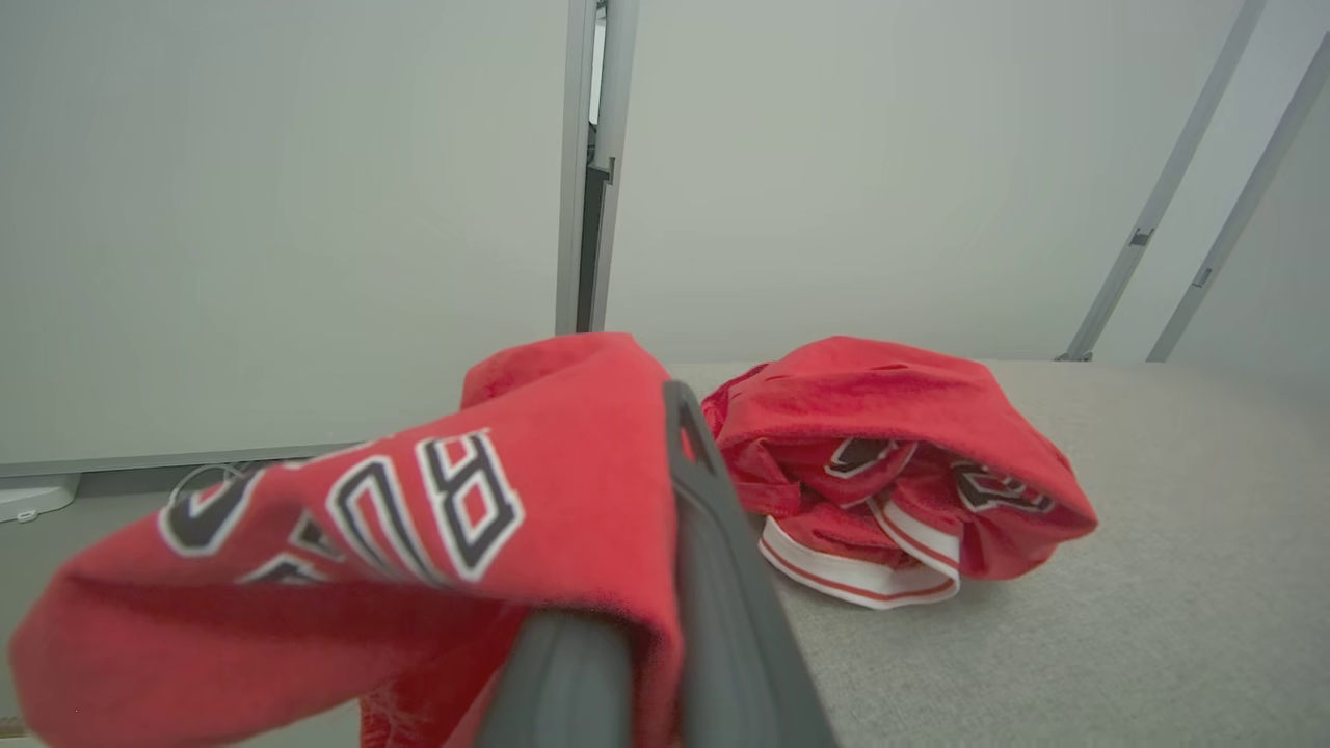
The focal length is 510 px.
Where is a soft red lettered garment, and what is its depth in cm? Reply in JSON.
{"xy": [911, 489], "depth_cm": 22.7}
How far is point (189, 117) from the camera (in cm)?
50.6
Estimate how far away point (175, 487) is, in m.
0.709
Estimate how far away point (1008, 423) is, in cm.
20.5
